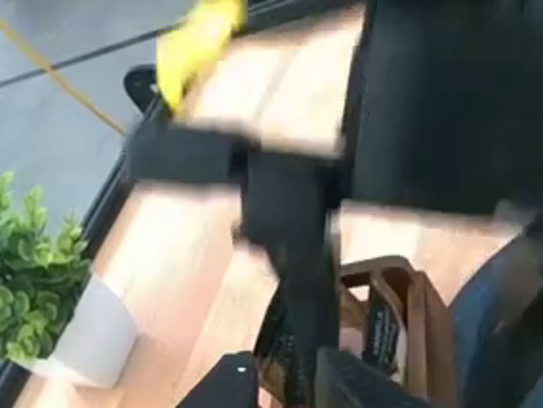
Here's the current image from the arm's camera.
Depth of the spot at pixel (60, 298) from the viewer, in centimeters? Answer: 38.5
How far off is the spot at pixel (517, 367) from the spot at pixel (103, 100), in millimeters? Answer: 3048
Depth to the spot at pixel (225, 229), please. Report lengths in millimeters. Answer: 492
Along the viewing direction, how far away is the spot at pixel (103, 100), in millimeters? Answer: 3036
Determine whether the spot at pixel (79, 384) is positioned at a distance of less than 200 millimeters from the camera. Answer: No.
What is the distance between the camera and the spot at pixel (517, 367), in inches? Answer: 7.0
